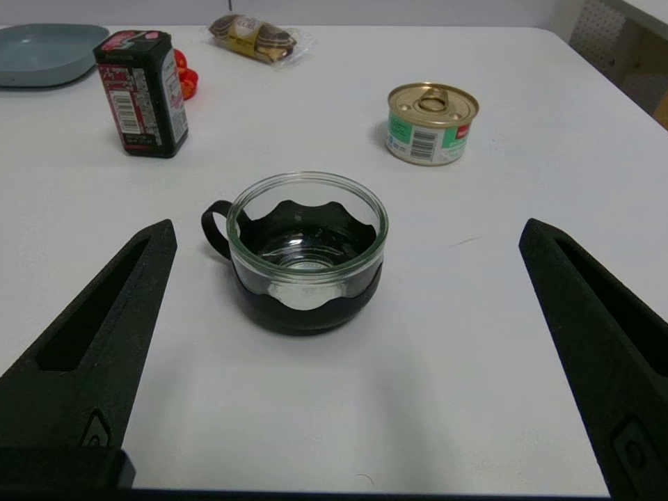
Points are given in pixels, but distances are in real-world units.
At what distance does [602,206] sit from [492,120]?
127 mm

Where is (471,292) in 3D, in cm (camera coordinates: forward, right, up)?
(25.0, 7.4, -2.3)

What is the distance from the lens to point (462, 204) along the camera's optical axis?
309mm

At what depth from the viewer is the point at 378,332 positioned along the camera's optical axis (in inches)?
8.96

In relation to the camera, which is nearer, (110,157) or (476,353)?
(476,353)

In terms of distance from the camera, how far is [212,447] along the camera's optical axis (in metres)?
0.181

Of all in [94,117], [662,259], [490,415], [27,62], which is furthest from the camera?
[27,62]

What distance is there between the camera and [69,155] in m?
0.338

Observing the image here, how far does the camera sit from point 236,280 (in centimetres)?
21.6

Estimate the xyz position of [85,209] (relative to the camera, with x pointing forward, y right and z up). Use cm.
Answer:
(29.2, -16.6, 2.7)

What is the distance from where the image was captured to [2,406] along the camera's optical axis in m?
0.062

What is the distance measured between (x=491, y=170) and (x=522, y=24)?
0.357 meters

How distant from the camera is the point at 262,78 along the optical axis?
453mm

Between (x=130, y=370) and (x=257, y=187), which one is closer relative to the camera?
(x=130, y=370)

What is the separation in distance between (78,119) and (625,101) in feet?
1.630

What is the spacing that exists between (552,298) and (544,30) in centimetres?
59.8

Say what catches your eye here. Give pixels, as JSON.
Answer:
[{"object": "clear glass cup", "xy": [305, 254]}]

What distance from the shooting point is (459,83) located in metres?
0.455
